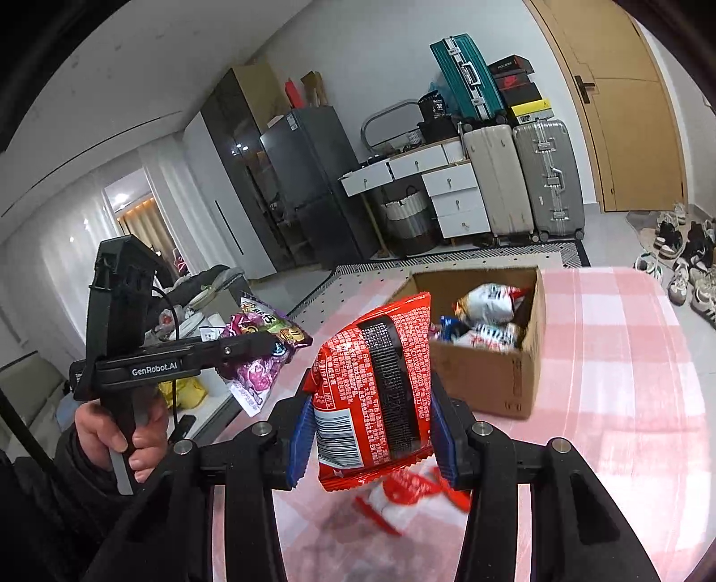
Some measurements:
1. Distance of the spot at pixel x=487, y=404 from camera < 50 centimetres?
yes
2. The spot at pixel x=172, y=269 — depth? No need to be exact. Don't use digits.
three hundred seventy centimetres
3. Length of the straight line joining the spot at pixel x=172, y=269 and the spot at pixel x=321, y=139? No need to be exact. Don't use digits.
three hundred forty-one centimetres
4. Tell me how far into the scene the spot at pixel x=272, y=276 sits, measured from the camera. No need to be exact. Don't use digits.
three hundred fifty-four centimetres
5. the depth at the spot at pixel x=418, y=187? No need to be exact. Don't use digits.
two hundred seven centimetres
